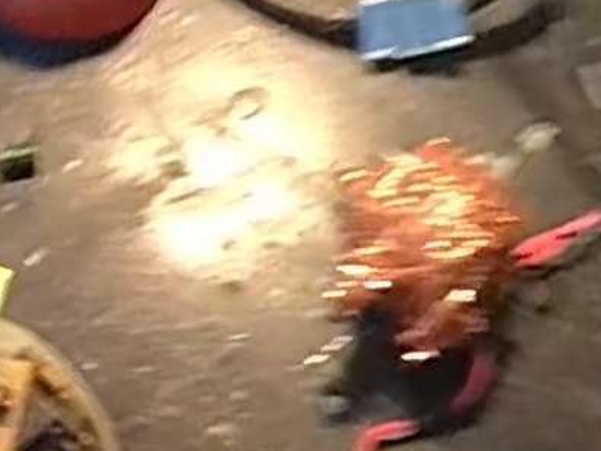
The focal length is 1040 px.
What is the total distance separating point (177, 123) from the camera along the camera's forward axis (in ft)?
1.440

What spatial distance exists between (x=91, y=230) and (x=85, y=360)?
0.055 meters

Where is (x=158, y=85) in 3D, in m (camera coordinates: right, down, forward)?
(-0.061, -0.060, 0.446)

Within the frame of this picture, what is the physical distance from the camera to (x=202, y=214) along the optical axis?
0.423 meters

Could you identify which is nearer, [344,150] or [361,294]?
[361,294]

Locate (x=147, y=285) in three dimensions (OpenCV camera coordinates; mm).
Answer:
(-60, 24, 405)

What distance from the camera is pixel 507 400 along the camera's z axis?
0.397 meters

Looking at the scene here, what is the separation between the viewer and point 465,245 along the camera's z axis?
0.366 meters

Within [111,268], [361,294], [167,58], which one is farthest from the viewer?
[167,58]

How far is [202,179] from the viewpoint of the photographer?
431 millimetres

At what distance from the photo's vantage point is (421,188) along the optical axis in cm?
37.8

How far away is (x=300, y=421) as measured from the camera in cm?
38.7

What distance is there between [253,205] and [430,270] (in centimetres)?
9.3

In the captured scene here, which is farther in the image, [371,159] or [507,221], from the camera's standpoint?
[371,159]

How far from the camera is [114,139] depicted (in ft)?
1.410

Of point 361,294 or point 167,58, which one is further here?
point 167,58

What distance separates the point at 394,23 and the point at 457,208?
117 millimetres

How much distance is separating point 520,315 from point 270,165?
0.384 feet

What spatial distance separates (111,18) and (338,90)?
0.345 ft

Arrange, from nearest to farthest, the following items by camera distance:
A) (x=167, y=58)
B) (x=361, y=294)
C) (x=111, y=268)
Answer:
1. (x=361, y=294)
2. (x=111, y=268)
3. (x=167, y=58)

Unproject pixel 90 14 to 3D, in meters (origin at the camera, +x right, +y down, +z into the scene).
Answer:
(-0.093, -0.093, 0.454)

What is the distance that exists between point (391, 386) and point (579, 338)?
0.078 m

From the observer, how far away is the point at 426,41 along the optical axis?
454mm
